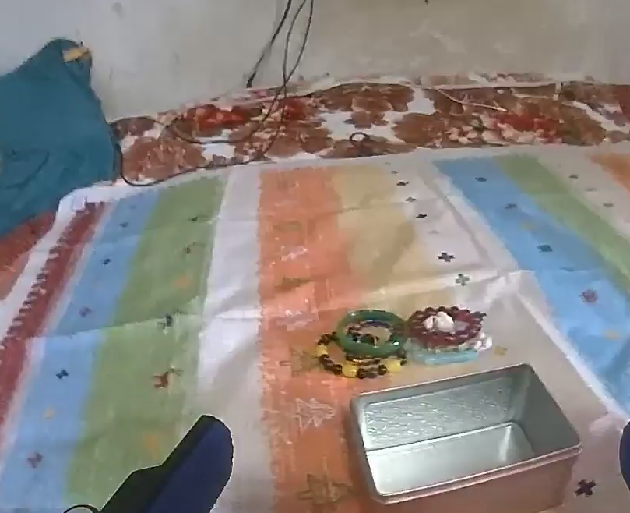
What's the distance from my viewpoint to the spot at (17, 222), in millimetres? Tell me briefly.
In camera coordinates, the spot at (17, 222) has a depth of 795 mm.
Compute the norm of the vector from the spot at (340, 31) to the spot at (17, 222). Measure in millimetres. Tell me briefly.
distance from the spot at (340, 31) to the spot at (17, 222) is roughly 822 mm
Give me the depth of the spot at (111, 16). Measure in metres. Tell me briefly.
The spot at (111, 16) appears at a camera distance of 1.016 m.
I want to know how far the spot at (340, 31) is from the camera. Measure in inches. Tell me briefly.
The distance from the camera to the spot at (340, 31) is 41.9 in.
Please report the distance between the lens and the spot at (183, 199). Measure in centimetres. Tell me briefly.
The distance from the camera to the spot at (183, 199) is 79.1 cm.
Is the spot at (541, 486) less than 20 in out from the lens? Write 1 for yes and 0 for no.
1
